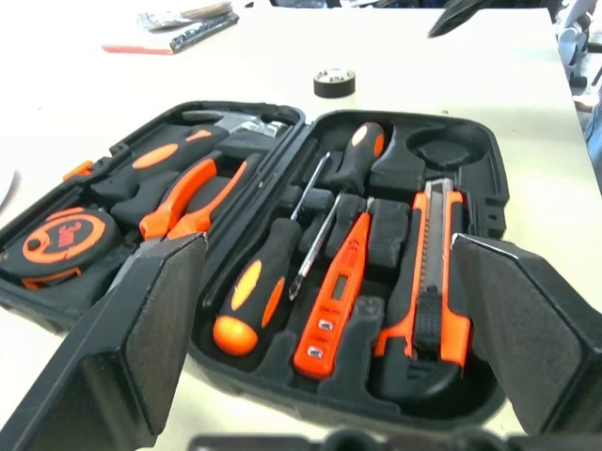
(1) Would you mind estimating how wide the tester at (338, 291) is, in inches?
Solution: About 0.7 in
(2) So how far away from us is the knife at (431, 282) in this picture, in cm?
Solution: About 18.4 cm
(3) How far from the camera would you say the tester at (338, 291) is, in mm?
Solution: About 184 mm
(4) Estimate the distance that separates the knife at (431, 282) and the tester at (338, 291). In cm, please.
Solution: About 4.6 cm
